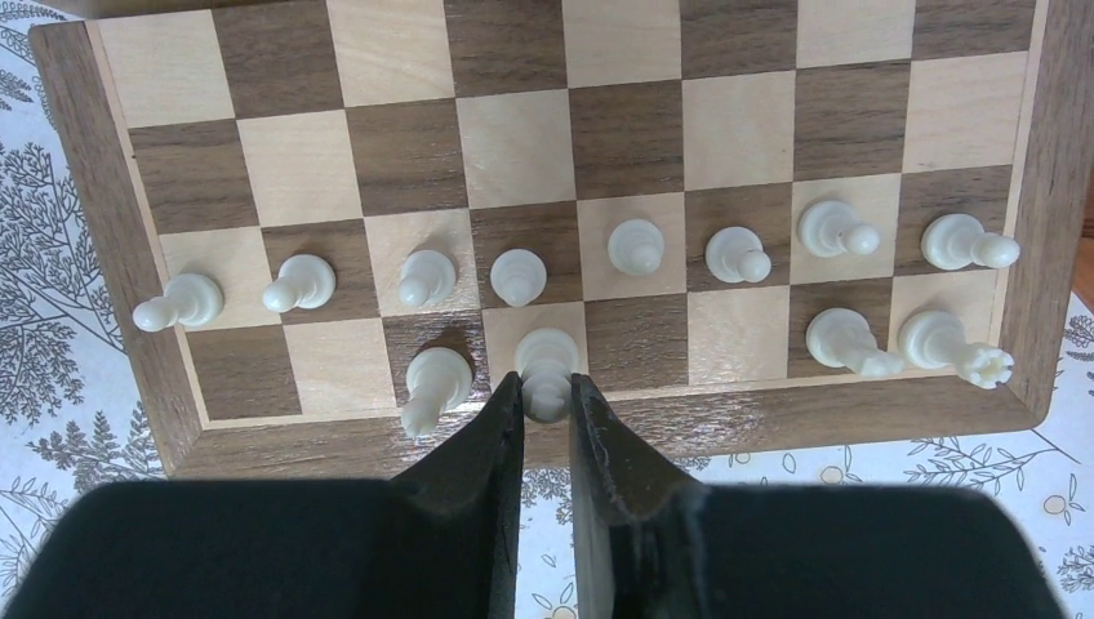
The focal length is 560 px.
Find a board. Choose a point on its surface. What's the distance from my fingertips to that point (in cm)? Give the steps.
Where the fingertips would meet: pixel (549, 384), depth ≈ 14.9 cm
Board: pixel (355, 132), depth ≈ 15.3 cm
Forward = object depth − fingertip depth = 15.3 − 14.9 = 0.4 cm
Right of the fingertips ≈ -5.4 cm
Down from the fingertips ≈ -6.9 cm
Total distance = √(forward² + right² + down²) = √(0.4² + (-5.4)² + (-6.9)²) = 8.8 cm
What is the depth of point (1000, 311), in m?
0.166
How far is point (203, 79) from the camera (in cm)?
15.0
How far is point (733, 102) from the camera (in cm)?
15.1
